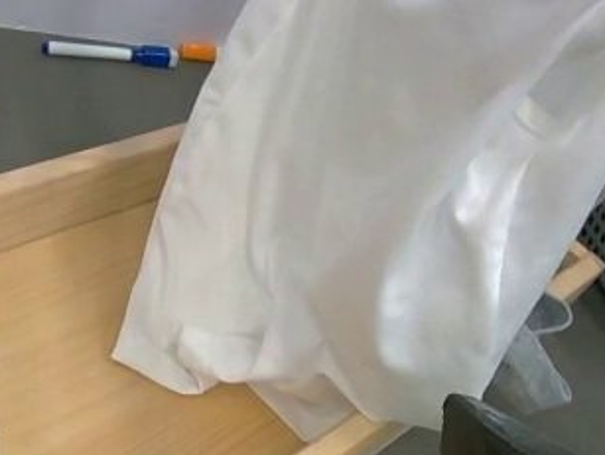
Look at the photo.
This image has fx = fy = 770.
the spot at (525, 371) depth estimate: 46cm
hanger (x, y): hanger not found
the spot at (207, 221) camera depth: 39cm
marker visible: yes
